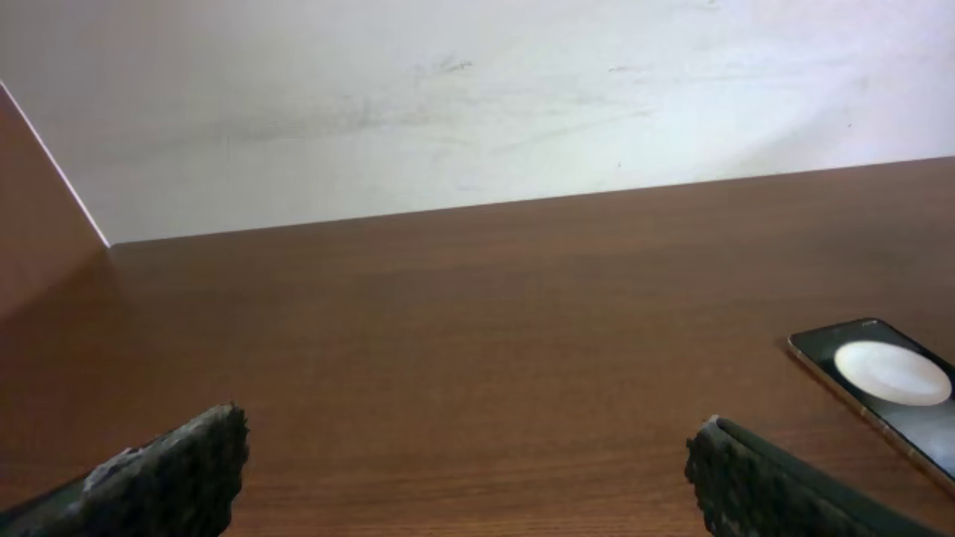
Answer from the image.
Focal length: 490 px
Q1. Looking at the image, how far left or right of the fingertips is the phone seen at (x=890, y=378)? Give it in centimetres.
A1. Laterally, the phone seen at (x=890, y=378) lies away from the gripper tips by 24.9 cm right.

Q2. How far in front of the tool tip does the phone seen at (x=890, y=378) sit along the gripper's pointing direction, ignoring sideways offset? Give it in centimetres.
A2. Looking down the gripper's axis, the fingertips are behind the phone seen at (x=890, y=378) by 16.1 cm.

